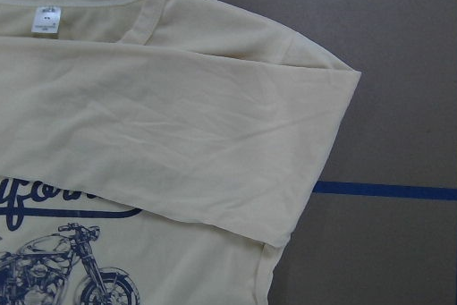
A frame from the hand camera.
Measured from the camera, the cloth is 34.3 centimetres away.
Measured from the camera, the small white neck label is 34.6 centimetres away.
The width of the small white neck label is 2.2 centimetres.
